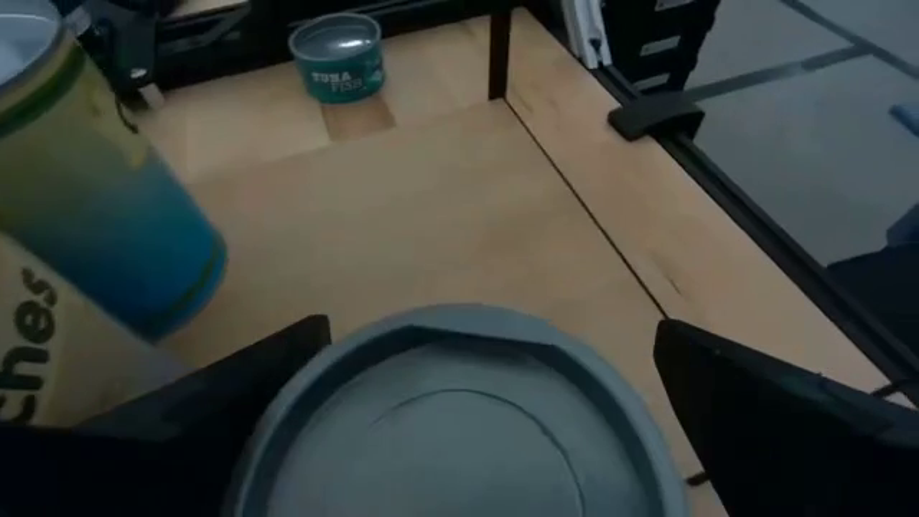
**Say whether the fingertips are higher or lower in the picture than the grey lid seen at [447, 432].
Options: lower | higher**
higher

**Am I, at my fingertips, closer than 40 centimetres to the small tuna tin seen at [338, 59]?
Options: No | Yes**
Yes

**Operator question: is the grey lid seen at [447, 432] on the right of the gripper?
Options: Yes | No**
No

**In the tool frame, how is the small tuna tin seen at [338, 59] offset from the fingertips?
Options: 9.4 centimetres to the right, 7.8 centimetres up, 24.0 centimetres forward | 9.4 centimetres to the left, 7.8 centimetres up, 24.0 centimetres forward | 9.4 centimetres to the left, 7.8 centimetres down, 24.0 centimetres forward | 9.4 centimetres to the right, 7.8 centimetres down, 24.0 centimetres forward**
9.4 centimetres to the left, 7.8 centimetres up, 24.0 centimetres forward

